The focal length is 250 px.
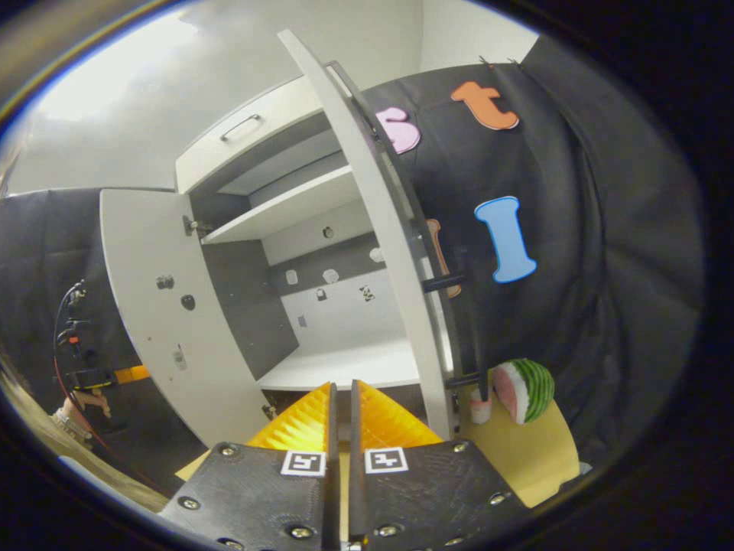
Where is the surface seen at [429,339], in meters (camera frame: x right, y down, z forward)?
(0.033, 0.037, 0.118)

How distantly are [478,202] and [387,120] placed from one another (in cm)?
31.4

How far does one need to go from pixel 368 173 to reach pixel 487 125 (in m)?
0.482

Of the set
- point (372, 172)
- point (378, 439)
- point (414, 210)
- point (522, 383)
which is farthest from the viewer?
point (522, 383)

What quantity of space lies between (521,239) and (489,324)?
22.3cm

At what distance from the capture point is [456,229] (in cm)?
48.7

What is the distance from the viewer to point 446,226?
499mm

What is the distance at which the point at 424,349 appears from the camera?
11.9 cm

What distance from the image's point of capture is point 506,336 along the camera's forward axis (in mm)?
483

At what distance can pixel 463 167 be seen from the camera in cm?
44.2

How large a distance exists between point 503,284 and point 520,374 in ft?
0.737

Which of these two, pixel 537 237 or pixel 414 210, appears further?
pixel 537 237

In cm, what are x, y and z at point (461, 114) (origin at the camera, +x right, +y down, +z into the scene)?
(22.3, -40.3, 39.6)

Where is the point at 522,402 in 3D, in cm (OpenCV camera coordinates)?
(32.4, 28.2, 34.9)

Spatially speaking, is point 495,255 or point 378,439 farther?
point 495,255

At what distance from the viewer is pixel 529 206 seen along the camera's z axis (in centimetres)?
39.3

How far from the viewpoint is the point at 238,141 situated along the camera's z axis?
368mm

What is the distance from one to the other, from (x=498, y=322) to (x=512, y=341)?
2.85 inches

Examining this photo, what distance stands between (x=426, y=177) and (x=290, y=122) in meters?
0.310

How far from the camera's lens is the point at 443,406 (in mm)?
120

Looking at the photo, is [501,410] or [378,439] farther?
[501,410]

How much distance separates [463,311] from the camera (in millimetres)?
530

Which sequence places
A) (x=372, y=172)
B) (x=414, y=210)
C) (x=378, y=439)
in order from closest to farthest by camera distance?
1. (x=378, y=439)
2. (x=372, y=172)
3. (x=414, y=210)
